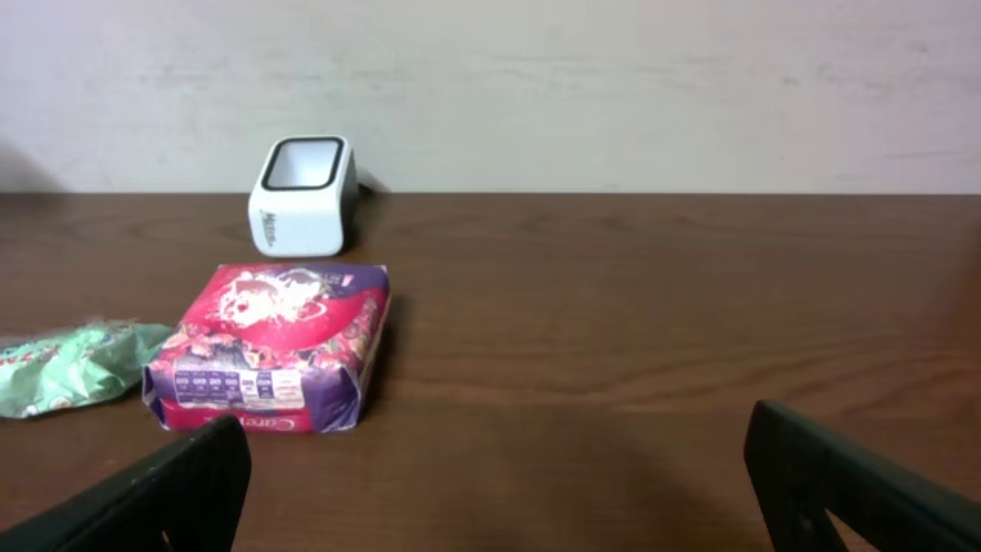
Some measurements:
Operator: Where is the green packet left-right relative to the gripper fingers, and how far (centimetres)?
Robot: Left by 25.9 cm.
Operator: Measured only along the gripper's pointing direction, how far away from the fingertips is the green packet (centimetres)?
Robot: About 17.9 cm.
